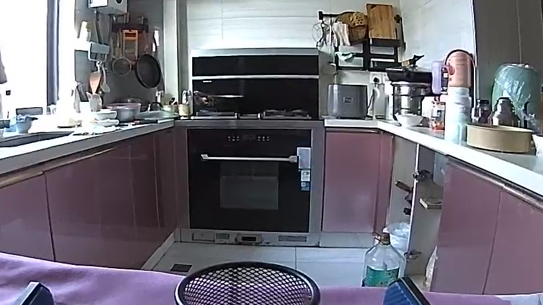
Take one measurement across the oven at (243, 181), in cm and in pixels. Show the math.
Physical span ≈ 81.6 cm
Edge pixels: (187, 180), (321, 184)
Span in pixels = √((321 - 187)² + (184 - 180)²) = 134 px
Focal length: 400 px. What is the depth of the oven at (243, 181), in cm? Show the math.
Distance from the camera = focal length × physical span / span in pixels = 400 × 81.6 / 134 = 243.6 cm
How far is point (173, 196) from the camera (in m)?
2.514
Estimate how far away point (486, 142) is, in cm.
95.0
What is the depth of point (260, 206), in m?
2.466
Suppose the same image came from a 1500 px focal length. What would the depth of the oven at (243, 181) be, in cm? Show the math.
Distance from the camera = focal length × physical span / span in pixels = 1500 × 81.6 / 134 = 913.4 cm
